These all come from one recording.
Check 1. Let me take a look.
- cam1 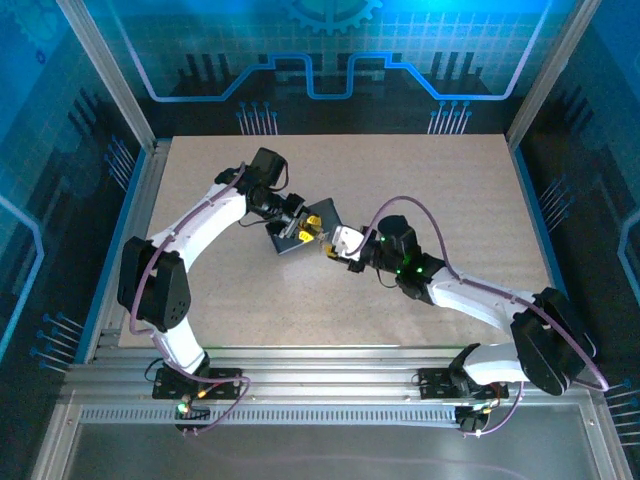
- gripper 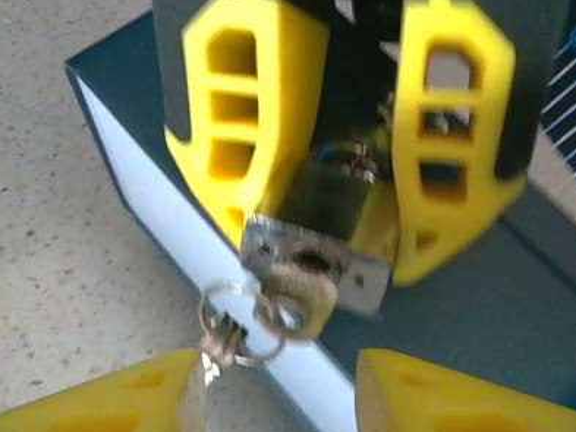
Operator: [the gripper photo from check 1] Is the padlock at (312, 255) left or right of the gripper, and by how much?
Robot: 0.7 centimetres right
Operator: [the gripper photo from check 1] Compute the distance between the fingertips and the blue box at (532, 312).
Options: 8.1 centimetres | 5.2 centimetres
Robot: 8.1 centimetres
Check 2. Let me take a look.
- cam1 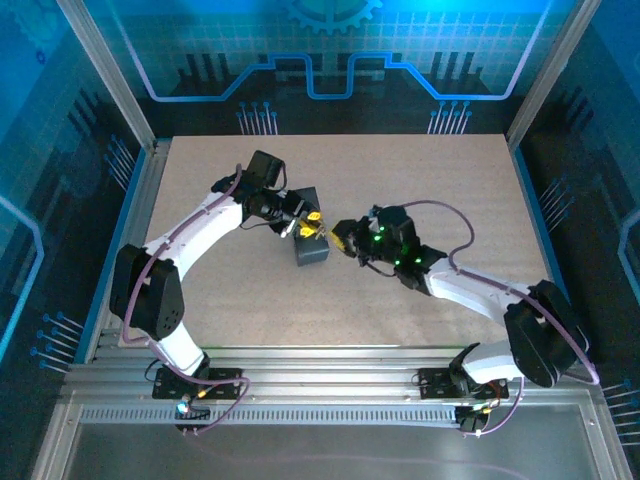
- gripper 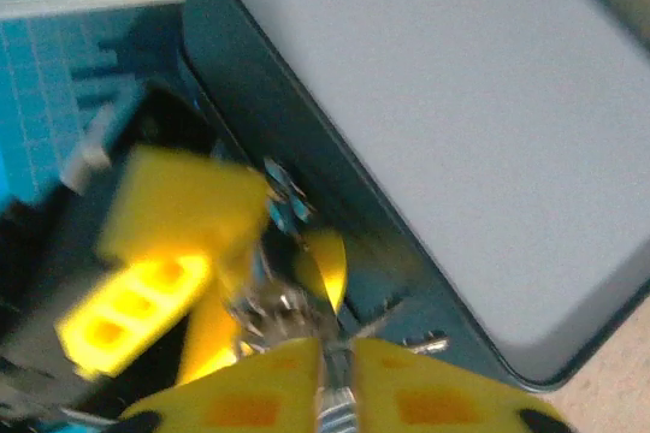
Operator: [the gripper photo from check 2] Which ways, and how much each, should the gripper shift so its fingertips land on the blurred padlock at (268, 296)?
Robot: 1.5 centimetres left, then 0.2 centimetres up, then 1.7 centimetres forward
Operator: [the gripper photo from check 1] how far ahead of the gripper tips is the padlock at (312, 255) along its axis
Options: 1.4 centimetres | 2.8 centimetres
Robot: 2.8 centimetres
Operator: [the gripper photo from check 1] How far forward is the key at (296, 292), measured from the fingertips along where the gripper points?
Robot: 2.4 centimetres
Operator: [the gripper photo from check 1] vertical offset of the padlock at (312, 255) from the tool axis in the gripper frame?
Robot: 0.5 centimetres up
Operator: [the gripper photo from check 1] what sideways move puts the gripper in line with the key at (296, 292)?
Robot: 0.4 centimetres right
